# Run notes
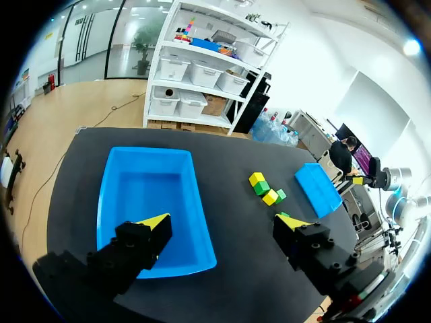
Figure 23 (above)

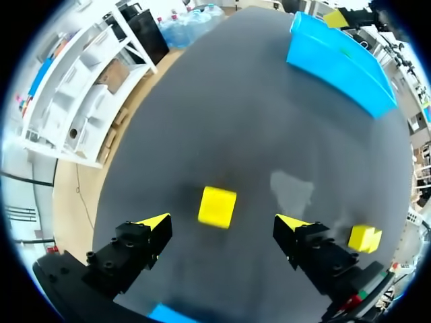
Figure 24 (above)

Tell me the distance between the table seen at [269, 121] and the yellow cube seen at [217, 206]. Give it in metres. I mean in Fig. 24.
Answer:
0.120
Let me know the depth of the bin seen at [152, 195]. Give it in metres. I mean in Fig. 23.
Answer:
0.266
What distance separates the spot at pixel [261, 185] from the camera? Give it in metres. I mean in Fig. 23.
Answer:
0.380
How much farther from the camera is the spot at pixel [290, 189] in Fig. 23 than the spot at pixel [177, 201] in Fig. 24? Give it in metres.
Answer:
0.311
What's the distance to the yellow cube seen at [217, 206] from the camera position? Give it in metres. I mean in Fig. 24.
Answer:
0.123
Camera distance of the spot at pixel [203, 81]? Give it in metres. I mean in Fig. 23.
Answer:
1.269
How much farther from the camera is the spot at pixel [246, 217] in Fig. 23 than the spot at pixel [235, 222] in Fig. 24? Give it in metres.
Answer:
0.177
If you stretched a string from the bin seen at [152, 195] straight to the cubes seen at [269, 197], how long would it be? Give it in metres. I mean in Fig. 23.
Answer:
0.295
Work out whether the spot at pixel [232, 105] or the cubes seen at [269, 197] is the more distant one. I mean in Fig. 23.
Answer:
spot at pixel [232, 105]
